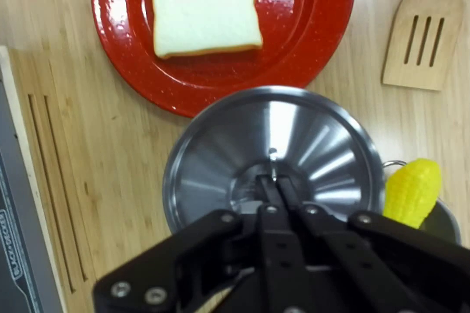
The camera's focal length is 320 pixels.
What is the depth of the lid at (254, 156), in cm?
17.0
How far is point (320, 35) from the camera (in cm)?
31.1
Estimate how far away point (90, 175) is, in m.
0.377
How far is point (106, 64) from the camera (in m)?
0.358
